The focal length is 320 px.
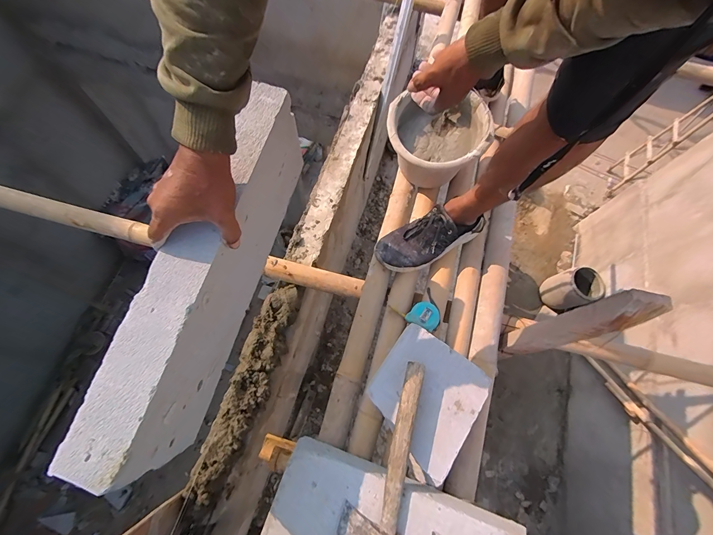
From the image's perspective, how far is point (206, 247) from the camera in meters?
0.421

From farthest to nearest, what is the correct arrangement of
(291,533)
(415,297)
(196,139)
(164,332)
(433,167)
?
(415,297)
(433,167)
(291,533)
(164,332)
(196,139)

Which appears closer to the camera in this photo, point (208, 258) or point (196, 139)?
point (196, 139)

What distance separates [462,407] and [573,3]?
615mm

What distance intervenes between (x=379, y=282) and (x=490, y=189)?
320mm

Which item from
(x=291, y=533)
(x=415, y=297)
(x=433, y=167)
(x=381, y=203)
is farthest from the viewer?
(x=381, y=203)

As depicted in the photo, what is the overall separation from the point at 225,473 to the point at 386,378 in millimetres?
435

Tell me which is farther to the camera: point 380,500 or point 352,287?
point 352,287

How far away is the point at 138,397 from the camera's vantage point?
0.367 metres

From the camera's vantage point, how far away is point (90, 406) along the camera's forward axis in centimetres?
36.2

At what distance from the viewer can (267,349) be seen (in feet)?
2.582

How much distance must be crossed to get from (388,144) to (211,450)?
1.628m

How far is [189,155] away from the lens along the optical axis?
0.360 metres

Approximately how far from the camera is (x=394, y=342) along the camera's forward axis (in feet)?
2.377

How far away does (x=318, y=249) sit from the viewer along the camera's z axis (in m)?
0.933

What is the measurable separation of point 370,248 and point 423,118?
82.2 cm

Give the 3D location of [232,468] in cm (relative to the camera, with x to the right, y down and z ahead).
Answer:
(-28.7, 46.4, 73.7)

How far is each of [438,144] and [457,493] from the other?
774 millimetres

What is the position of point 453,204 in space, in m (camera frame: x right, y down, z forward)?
(0.223, -0.144, 0.732)

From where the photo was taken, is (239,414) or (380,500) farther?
(239,414)

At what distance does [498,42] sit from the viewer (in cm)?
38.8

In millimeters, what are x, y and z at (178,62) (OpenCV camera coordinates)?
(-176, -202, 314)

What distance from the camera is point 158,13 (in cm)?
30.4
